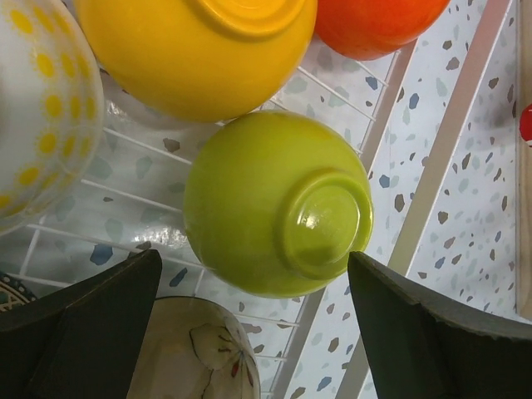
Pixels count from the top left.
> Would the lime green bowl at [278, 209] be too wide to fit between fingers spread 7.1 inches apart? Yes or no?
no
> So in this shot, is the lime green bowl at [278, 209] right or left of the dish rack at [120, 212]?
right
